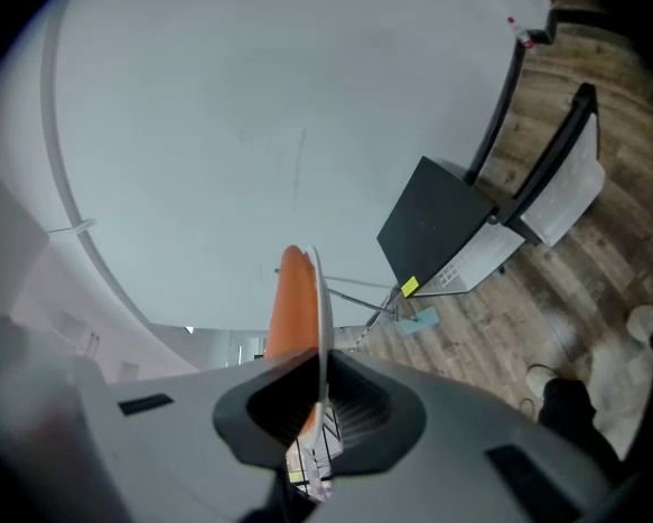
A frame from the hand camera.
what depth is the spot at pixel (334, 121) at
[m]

About 0.445 m from the camera.

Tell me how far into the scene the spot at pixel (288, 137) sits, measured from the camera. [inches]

About 18.2 in.

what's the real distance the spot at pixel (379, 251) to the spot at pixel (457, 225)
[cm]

I'd say 51.5 cm.

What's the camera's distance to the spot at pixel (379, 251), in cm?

Depth: 88.8 cm.

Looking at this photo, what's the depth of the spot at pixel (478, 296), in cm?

I'd say 64.6 cm.

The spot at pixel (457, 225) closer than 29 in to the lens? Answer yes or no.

Yes.

